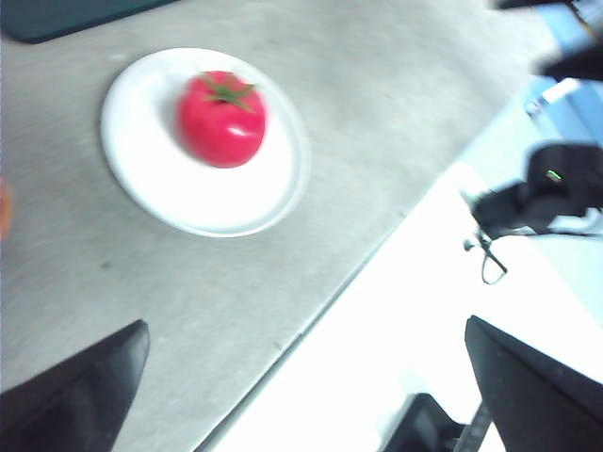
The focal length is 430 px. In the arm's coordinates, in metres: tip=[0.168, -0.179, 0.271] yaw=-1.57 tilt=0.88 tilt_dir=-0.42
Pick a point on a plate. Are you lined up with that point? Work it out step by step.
Plate: at (200, 198)
Where the gripper would land, going straight down: (167, 386)
Error right in the image ≈ 0.006 m
Error up in the image ≈ 0.159 m
Image right, in the arm's axes = (cos(yaw), sin(yaw)) = (cos(-1.57), sin(-1.57)) = (0.001, -1.000)
Image up, in the arm's axes = (-sin(yaw), cos(yaw)) = (1.000, 0.001)
Move = error right · image right + error up · image up = 0.006 · (0.001, -1.000) + 0.159 · (1.000, 0.001) = (0.159, -0.006) m
Target = tip + move = (0.168, -0.179) + (0.159, -0.006) = (0.327, -0.185) m
Distance to move = √(0.159² + (-0.006)²) = 0.159 m
Lined up (within 0.02 m)? 0.159 ≥ 0.02, so no
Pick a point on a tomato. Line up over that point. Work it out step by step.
Tomato: at (220, 108)
Where the gripper would land, going straight down: (167, 386)
Error right in the image ≈ 0.004 m
Error up in the image ≈ 0.214 m
Image right, in the arm's axes = (cos(yaw), sin(yaw)) = (cos(-1.57), sin(-1.57)) = (0.001, -1.000)
Image up, in the arm's axes = (-sin(yaw), cos(yaw)) = (1.000, 0.001)
Move = error right · image right + error up · image up = 0.004 · (0.001, -1.000) + 0.214 · (1.000, 0.001) = (0.214, -0.004) m
Target = tip + move = (0.168, -0.179) + (0.214, -0.004) = (0.382, -0.183) m
Distance to move = √(0.214² + (-0.004)²) = 0.214 m
Lined up already (within 0.02 m)? 0.214 ≥ 0.02, so no
